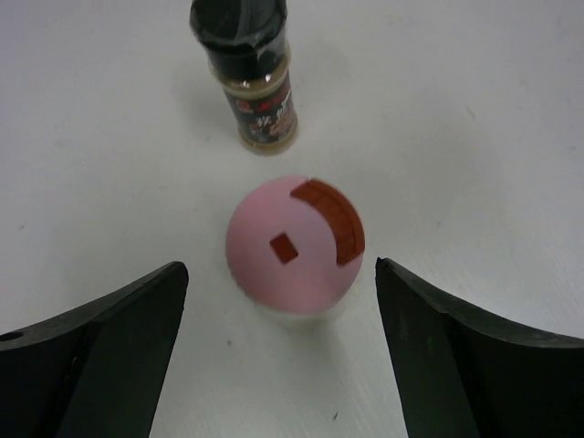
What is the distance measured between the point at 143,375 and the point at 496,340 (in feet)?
0.31

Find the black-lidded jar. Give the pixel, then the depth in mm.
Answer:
(247, 82), 168 mm

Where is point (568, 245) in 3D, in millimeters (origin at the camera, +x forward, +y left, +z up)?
(215, -165, -14)

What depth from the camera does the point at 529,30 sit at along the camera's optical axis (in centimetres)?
25.2

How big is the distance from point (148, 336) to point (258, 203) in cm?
5.4

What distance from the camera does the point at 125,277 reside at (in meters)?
0.23

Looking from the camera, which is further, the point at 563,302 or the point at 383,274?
the point at 563,302

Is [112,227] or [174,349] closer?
[174,349]

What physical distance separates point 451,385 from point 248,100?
0.498 ft

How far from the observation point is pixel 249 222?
12.1 centimetres

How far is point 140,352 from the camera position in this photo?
0.346 feet

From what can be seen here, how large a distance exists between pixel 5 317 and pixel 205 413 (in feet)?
0.47

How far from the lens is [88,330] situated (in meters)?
0.08

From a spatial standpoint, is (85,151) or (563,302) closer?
(563,302)

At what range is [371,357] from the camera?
8.12 inches

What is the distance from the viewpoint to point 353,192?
0.23m

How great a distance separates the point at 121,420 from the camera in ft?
0.31

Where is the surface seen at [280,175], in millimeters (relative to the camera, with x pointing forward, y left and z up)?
(237, 9, 30)

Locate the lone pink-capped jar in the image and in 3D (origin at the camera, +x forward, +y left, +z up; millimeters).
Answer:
[294, 247], at (117, 0, -8)
